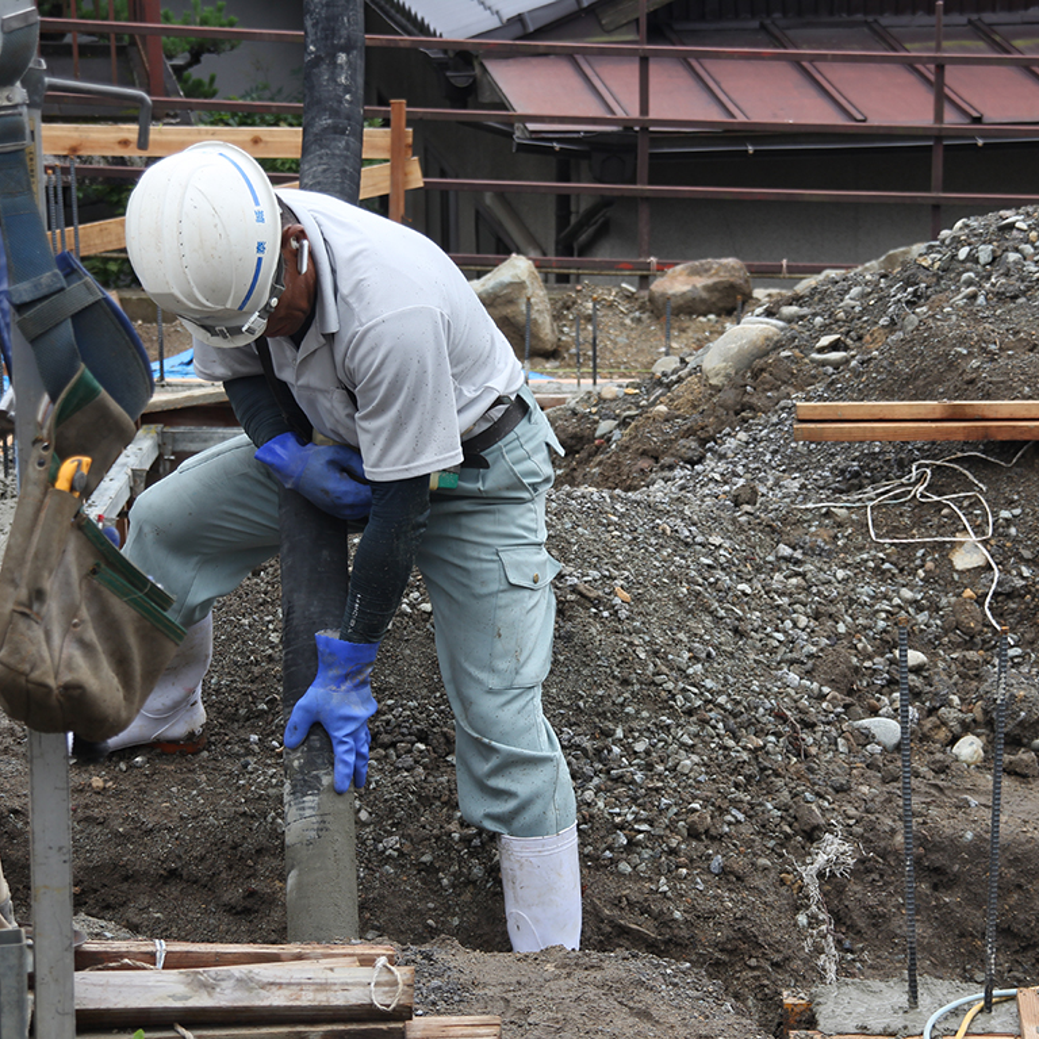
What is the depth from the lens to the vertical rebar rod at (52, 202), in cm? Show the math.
Edge pixels: (54, 163), (55, 256)
Physical size across the line of sight ≈ 41.0 cm
Size in pixels = √((55 - 54)² + (256 - 163)²) = 93 px
Focal length ≈ 1260 px
Distance from the camera = focal length × physical size / size in pixels = 1260 × 41.0 / 93 = 555.5 cm
